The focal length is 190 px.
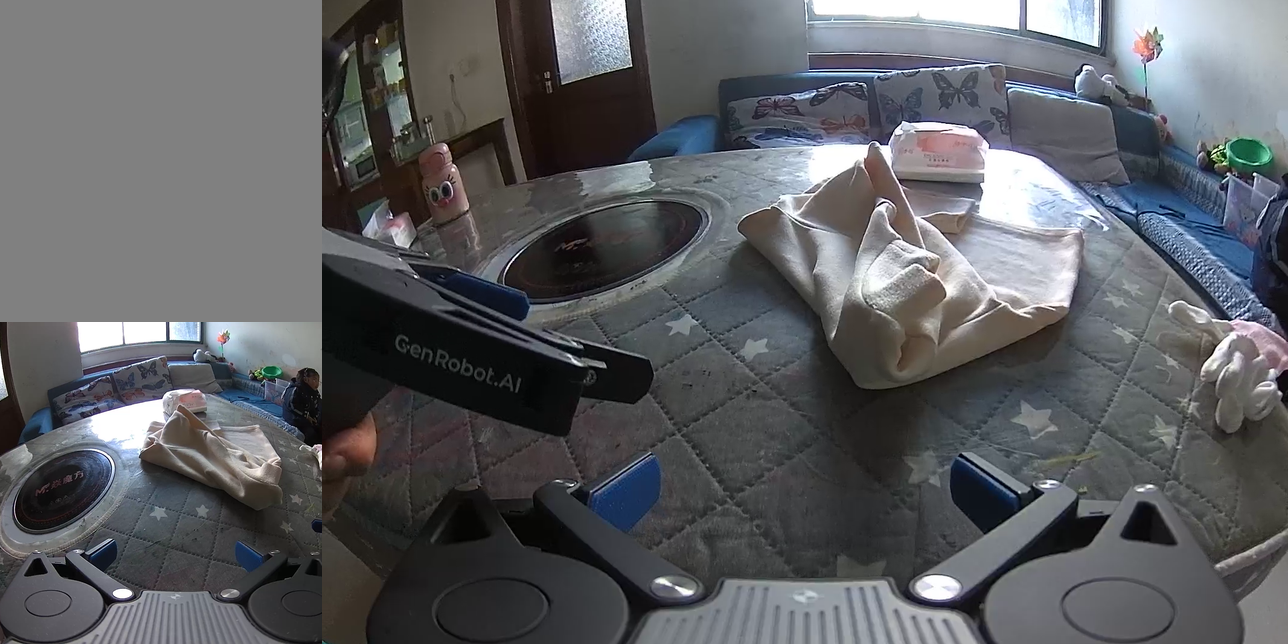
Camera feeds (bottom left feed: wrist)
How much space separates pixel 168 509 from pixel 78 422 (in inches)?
19.73

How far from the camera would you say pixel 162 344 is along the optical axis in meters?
2.223

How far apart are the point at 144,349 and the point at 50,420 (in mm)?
1758

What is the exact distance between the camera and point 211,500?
25.9 cm

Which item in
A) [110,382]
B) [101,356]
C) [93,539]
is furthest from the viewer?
[101,356]

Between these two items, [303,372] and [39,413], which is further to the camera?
[39,413]

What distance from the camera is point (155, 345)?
2.189 meters

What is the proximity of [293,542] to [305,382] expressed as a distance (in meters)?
1.612

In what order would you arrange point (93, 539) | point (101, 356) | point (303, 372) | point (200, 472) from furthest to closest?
point (101, 356), point (303, 372), point (200, 472), point (93, 539)

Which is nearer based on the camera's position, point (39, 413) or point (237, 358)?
point (39, 413)

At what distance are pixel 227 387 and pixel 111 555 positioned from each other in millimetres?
2557

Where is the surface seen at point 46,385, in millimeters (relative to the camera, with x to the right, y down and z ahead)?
(-1221, -1032, 1452)

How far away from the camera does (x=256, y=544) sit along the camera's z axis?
0.651 ft

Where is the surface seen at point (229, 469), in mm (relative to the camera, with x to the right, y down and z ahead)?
(100, -20, 258)

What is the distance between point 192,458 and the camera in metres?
0.304

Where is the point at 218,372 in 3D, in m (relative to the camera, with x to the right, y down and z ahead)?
(0.717, -1.475, 2.039)

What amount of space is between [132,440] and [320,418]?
1.753m

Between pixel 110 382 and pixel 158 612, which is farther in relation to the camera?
pixel 110 382

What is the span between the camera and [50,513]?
0.892 ft

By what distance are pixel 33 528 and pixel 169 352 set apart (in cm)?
296.3

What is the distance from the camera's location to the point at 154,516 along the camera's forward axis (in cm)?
24.7

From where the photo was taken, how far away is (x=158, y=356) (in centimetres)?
226.7

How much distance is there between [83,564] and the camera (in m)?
0.082
